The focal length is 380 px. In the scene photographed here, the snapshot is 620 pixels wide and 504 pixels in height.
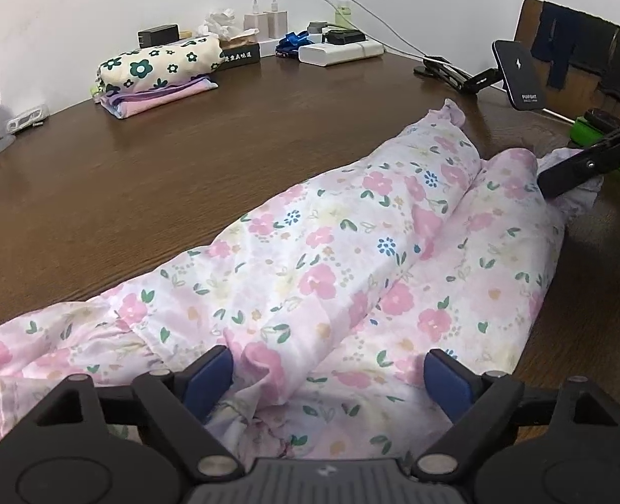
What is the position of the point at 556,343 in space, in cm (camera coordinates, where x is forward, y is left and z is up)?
(15.9, -12.6, -4.6)

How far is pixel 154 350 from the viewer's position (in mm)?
141

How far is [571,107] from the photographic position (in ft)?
2.285

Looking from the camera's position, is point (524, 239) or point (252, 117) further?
point (252, 117)

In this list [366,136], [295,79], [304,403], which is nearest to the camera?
[304,403]

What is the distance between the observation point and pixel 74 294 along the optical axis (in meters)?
0.191

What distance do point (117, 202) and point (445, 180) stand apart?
23.5cm

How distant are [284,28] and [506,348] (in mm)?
695

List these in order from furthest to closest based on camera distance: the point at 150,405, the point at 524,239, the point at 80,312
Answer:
the point at 524,239 → the point at 80,312 → the point at 150,405

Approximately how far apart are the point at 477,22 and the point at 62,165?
45.25 inches

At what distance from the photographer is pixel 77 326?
14.4cm

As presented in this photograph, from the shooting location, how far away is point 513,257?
0.552 feet

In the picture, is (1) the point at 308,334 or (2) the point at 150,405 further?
(1) the point at 308,334

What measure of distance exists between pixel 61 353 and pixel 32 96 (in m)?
0.606

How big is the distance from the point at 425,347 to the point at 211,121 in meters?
0.331

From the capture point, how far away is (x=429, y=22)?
83.9 centimetres

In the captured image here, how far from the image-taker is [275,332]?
5.36 inches

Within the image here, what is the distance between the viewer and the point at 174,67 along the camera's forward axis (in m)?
0.433

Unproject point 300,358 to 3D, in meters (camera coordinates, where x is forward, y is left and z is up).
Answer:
(0.131, 0.003, -0.038)

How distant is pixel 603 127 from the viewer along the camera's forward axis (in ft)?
1.014

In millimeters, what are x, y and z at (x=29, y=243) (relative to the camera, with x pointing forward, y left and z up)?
(233, 218, 9)

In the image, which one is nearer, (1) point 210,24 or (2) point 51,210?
(2) point 51,210

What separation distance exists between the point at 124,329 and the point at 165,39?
568 millimetres
